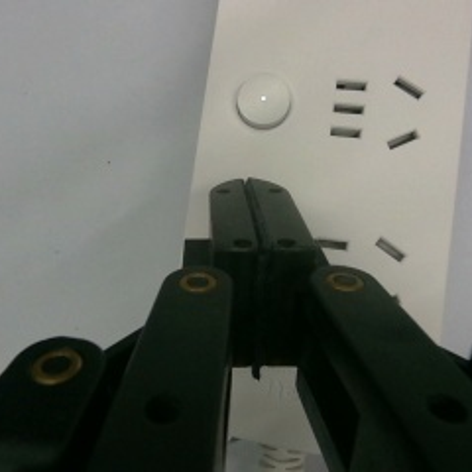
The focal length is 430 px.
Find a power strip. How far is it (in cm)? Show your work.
Location: (337, 83)
Opposite edges: (198, 143), (457, 169)
Size in the image = √((457 − 198)² + (169 − 143)²) = 260 px
Actual size ≈ 7.0 cm
Distance = focal length × actual size / size in the image = 430 × 7.0 / 260 = 11.6 cm
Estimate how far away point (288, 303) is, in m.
0.081
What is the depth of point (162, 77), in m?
0.160
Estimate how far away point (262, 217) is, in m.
0.089
